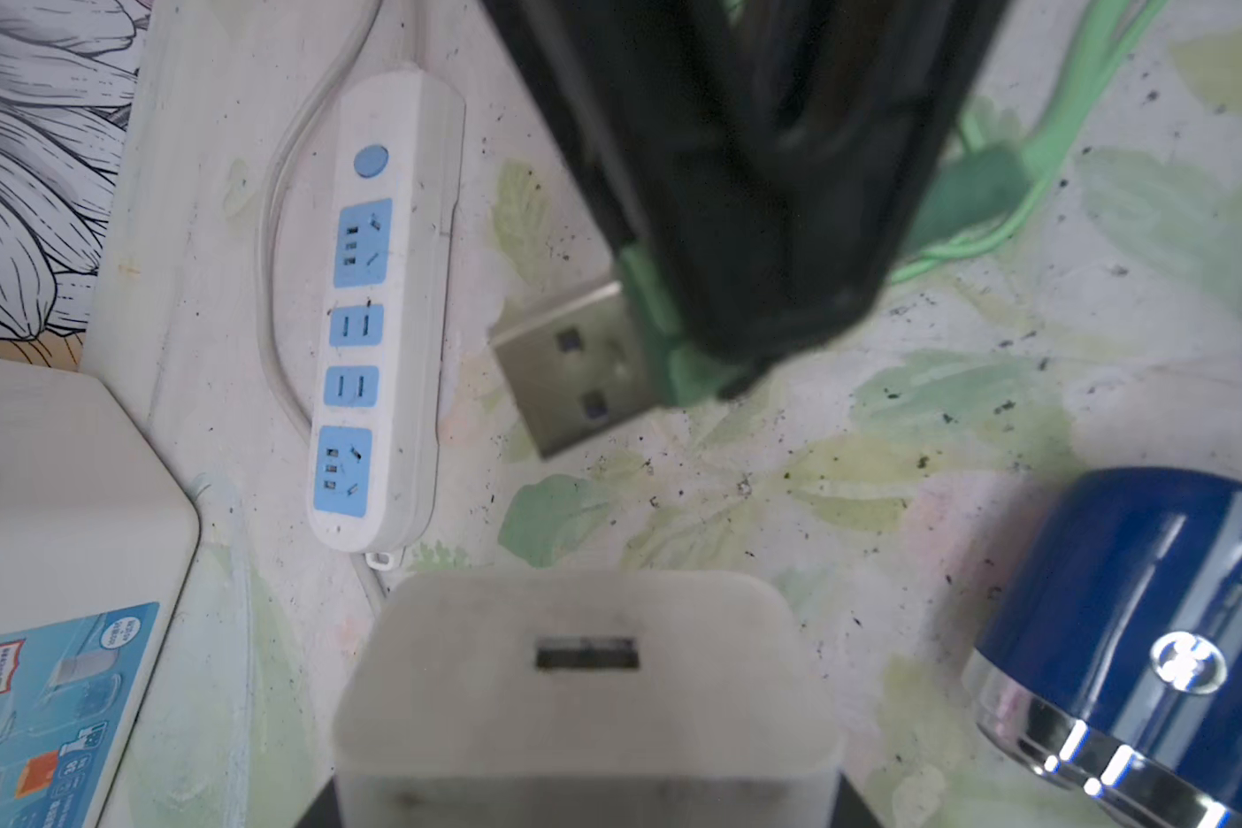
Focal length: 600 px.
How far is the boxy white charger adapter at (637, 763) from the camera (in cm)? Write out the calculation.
True size: about 5.4 cm
Edge pixels: (337, 763), (839, 763)
Size in pixels = 839 - 337 = 502 px
Depth = focal length * true size / size in pixels = 600 * 5.4 / 502 = 6.5 cm
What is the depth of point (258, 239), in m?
0.34
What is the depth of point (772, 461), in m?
0.19
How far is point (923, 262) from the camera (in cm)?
17.1
